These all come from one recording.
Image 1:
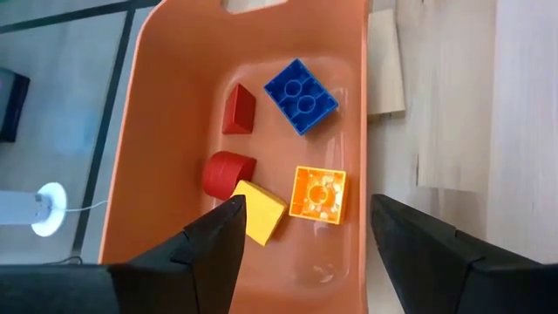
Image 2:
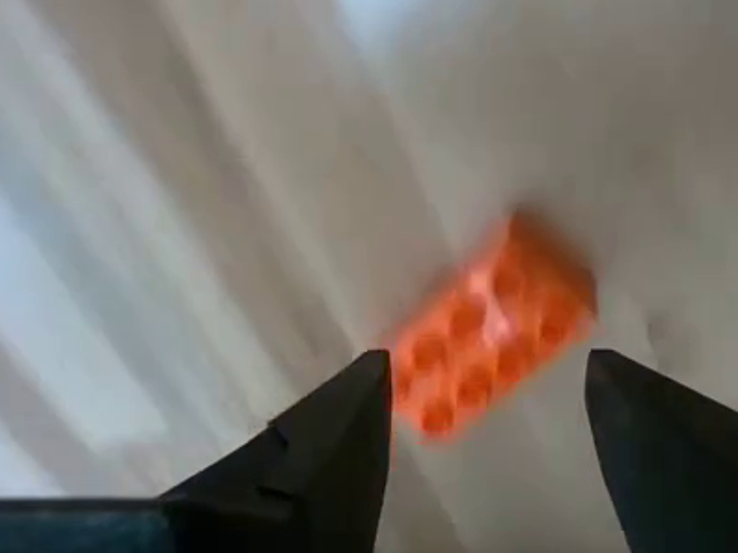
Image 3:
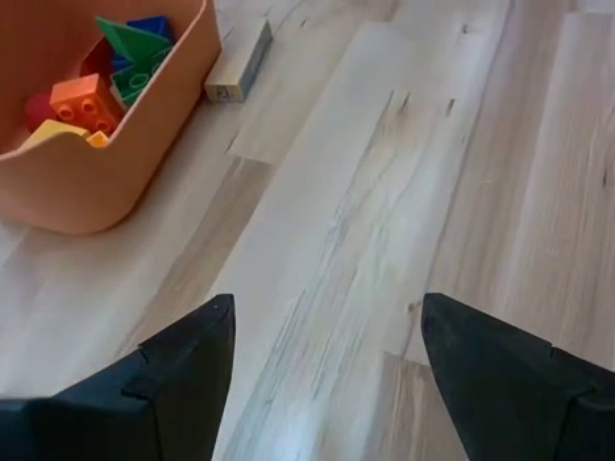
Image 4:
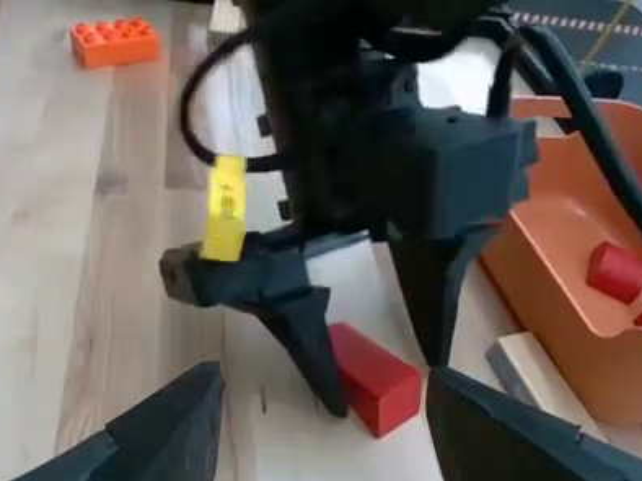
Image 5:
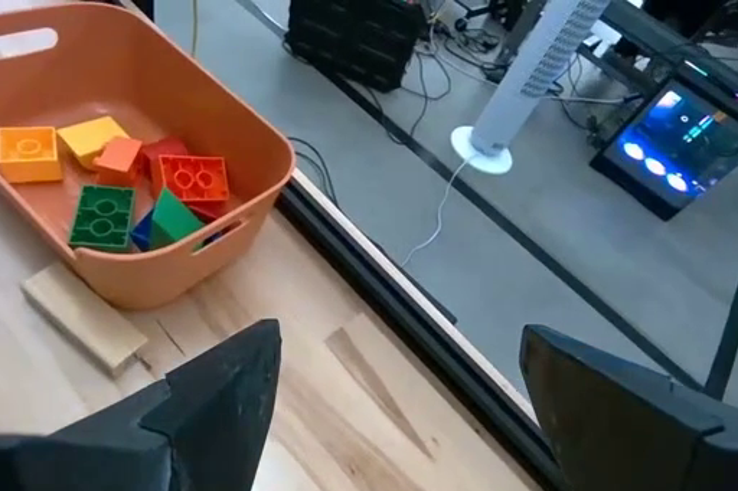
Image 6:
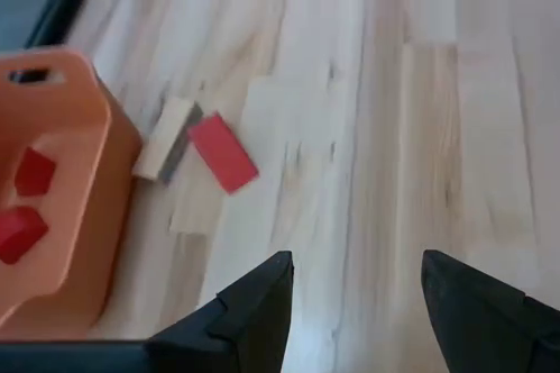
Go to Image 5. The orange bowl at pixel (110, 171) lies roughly 273 millimeters from the fingertips.
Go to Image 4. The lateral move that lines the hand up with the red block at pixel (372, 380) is 33 millimeters right.
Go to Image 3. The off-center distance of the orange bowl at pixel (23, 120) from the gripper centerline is 198 millimeters left.
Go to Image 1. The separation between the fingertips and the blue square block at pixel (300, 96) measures 106 millimeters.
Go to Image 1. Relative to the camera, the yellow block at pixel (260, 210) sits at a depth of 186 millimeters.
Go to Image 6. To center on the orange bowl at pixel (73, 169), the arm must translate left.
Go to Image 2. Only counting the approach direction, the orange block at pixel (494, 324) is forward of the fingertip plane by 54 millimeters.
